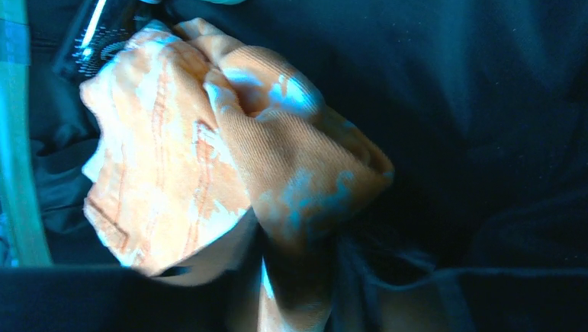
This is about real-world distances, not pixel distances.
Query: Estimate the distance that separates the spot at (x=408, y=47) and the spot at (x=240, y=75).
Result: 6.9 cm
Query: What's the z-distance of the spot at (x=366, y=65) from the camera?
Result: 14.3 cm
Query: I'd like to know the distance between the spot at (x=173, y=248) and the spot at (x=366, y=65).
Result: 16.6 cm
